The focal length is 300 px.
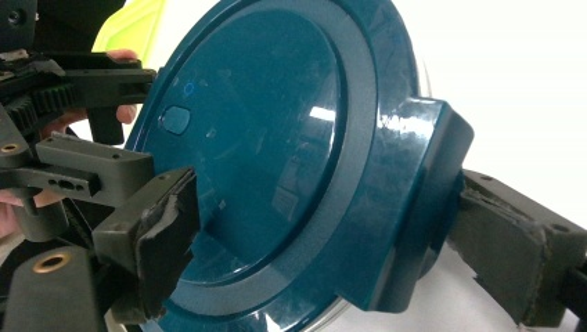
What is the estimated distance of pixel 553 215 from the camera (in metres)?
0.062

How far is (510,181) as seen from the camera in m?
0.114

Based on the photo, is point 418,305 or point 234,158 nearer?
point 234,158

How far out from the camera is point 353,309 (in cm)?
13.7

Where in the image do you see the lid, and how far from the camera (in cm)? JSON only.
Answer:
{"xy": [277, 159], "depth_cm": 8.1}

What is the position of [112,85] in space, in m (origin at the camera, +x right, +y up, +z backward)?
(-0.101, 0.045, -0.168)

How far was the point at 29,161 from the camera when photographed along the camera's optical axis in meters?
0.109

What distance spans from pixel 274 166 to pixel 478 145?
0.093 metres

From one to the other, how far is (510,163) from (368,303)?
3.52 inches

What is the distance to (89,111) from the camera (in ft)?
0.573

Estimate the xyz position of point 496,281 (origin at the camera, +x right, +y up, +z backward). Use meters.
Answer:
(0.046, -0.026, -0.068)

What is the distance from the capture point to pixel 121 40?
0.977ft

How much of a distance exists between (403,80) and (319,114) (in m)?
0.021

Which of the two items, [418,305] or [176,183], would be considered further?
[418,305]

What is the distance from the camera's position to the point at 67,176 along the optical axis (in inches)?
4.18

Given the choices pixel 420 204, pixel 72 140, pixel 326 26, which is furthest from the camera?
pixel 72 140

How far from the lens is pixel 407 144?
0.061 meters
